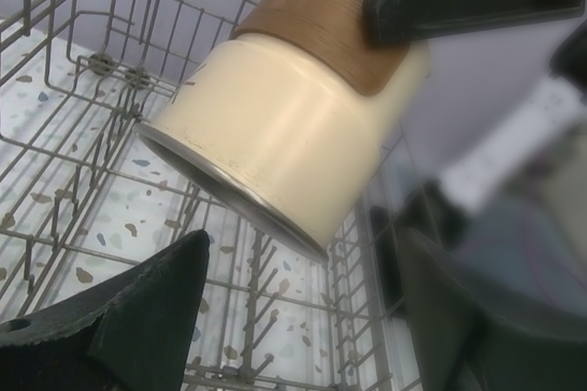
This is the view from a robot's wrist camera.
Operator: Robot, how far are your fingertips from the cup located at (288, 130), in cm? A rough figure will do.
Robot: It's 5 centimeters.
